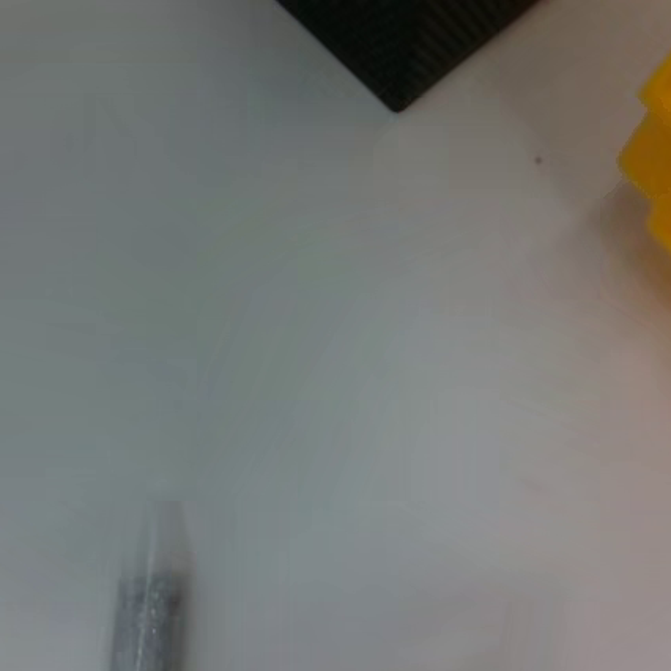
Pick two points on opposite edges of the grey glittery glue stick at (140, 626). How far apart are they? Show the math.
Physical size ≈ 1.6 cm
Endpoints: (113, 624), (186, 631)
Size in the image = √((186 − 113)² + (631 − 624)²) = 73 px
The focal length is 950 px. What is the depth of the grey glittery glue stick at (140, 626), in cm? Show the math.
Distance from the camera = focal length × physical size ÷ size in the image = 950 × 1.6 ÷ 73 = 20.8 cm
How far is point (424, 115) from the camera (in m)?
0.236
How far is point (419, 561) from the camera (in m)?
0.209
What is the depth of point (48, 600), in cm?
21.3
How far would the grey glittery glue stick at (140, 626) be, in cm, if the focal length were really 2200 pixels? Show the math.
Distance from the camera = focal length × physical size ÷ size in the image = 2200 × 1.6 ÷ 73 = 48.2 cm
